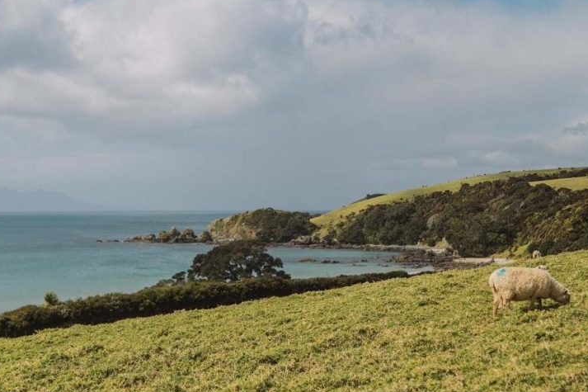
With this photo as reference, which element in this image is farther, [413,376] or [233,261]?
[233,261]

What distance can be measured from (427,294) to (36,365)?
45.8ft

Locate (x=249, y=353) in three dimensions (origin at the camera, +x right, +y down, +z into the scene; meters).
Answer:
(-1.30, 4.63, 14.49)

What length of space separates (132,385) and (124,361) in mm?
2089

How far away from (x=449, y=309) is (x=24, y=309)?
19901 millimetres

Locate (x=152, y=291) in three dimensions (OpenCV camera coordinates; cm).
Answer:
(-748, 506, 2619)

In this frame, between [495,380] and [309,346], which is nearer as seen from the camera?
[495,380]

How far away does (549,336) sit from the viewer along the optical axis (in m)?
12.0

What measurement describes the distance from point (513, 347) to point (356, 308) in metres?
7.81

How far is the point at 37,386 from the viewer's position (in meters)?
13.9

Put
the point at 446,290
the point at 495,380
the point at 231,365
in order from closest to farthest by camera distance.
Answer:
the point at 495,380 < the point at 231,365 < the point at 446,290

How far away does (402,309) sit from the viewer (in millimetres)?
17641

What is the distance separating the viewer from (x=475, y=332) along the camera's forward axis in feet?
43.8

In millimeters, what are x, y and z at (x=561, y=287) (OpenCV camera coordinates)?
(7926, 2720, 14371)

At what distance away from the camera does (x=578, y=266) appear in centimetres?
2056

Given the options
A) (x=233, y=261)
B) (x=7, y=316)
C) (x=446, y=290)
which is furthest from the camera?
(x=233, y=261)

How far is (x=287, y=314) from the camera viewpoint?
1977 centimetres

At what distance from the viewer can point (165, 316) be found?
22.5m

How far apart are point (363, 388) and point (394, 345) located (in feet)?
10.2

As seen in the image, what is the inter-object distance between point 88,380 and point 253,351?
15.3ft

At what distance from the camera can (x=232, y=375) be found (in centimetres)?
1301

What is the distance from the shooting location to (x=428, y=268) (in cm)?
7576
